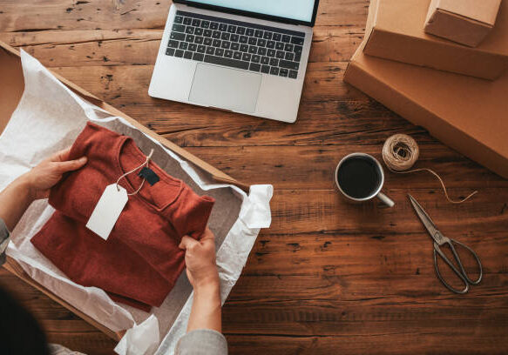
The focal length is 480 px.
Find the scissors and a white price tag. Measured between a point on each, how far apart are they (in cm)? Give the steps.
Scissors: at (439, 251), depth ≈ 93.1 cm
White price tag: at (107, 210), depth ≈ 85.9 cm
Difference in the image plane ≈ 63.0 cm
Depth difference = 93.1 - 85.9 = 7.2 cm
Distance = √(difference in the image plane² + depth difference²) = √(63.0² + 7.2²) = 63.4 cm
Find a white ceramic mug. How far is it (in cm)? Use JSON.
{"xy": [375, 190], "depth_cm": 88.8}
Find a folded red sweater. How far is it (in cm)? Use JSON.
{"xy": [132, 234], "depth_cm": 85.4}
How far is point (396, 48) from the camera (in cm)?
86.4
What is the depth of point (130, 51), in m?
1.031
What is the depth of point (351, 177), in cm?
91.8
